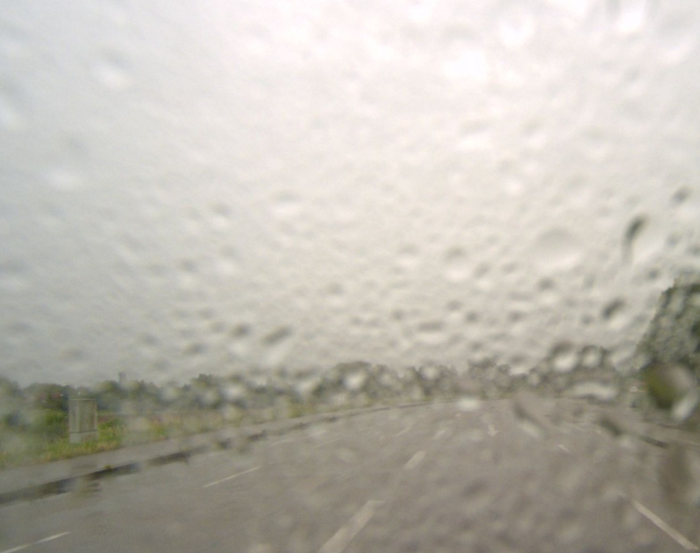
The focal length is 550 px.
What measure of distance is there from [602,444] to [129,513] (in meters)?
10.7

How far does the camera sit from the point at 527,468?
1002cm

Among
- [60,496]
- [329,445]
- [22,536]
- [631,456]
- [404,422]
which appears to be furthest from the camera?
[404,422]

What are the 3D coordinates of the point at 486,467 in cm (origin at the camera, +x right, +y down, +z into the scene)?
(271, 374, 1031)

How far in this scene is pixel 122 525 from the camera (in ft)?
26.0

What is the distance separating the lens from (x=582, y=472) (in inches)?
356

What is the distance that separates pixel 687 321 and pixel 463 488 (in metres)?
41.4

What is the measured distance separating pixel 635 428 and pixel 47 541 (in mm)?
16429

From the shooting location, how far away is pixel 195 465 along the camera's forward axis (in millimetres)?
14044

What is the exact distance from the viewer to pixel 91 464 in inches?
565

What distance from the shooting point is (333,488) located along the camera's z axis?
367 inches

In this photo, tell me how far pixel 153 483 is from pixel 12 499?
7.44 ft

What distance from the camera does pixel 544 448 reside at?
12868 millimetres

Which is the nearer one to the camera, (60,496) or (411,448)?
(60,496)

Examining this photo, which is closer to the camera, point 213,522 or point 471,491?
point 213,522

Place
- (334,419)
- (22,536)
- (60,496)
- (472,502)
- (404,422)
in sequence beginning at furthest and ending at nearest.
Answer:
(334,419), (404,422), (60,496), (22,536), (472,502)

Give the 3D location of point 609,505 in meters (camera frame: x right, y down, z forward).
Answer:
(3.43, 3.00, 6.46)

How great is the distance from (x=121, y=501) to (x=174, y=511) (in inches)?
72.8

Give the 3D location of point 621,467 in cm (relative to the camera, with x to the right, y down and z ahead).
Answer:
(511, 353, 924)

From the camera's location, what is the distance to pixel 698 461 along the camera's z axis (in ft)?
30.7

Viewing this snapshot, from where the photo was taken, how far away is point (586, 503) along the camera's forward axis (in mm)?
6732

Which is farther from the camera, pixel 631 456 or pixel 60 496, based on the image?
pixel 60 496

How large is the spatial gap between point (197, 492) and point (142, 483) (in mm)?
2150
